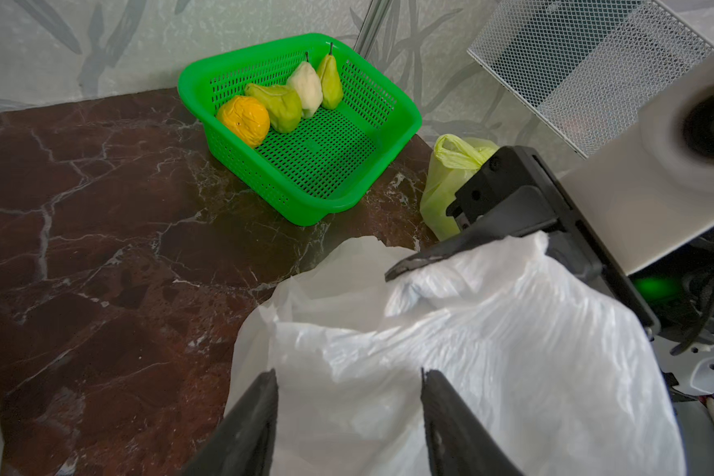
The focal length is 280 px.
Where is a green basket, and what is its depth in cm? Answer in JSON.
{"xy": [312, 171], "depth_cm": 47.0}
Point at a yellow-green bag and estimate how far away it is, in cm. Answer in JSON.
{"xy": [459, 156], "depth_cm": 43.1}
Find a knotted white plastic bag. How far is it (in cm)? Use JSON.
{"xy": [539, 349], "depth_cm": 10.1}
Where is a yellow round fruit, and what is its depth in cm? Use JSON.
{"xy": [243, 116], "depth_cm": 38.7}
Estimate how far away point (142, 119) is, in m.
0.391
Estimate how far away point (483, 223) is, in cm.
12.1
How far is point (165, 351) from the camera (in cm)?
26.9
